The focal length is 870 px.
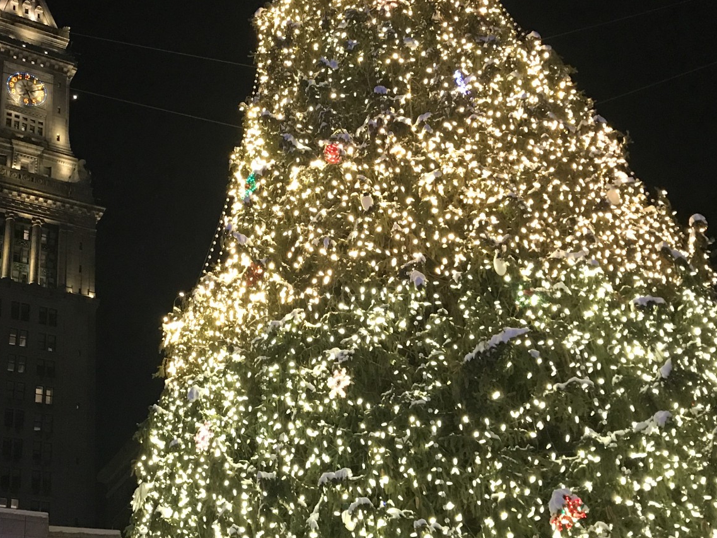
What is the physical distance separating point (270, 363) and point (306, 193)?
7.10 feet

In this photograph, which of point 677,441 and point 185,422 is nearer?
point 677,441

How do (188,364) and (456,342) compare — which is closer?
(456,342)

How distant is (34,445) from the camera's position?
65927 millimetres

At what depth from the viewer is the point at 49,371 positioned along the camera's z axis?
70.0 metres

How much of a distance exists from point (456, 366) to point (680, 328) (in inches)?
106

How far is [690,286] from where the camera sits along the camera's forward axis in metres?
10.3

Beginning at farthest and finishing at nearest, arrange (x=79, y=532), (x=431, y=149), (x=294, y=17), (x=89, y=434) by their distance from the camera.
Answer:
(x=89, y=434) > (x=79, y=532) > (x=294, y=17) > (x=431, y=149)

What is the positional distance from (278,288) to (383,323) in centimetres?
175

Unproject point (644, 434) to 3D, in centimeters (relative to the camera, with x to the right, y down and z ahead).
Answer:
(247, 144, 804)

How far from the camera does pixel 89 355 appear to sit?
72981mm

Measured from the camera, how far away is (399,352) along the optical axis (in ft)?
29.9

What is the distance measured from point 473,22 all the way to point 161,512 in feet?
24.6

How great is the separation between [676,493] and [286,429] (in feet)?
12.0

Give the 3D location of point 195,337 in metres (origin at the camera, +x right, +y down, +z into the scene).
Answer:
(-2.16, 0.91, 11.38)

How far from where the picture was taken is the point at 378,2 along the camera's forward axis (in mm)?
11654

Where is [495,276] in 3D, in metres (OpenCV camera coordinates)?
(1.41, 0.08, 9.34)

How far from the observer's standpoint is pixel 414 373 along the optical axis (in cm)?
880

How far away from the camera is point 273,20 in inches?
494

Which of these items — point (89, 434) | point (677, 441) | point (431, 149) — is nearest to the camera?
point (677, 441)

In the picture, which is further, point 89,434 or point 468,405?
point 89,434

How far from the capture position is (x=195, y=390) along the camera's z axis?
10172mm

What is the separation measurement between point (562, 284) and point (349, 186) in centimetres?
270
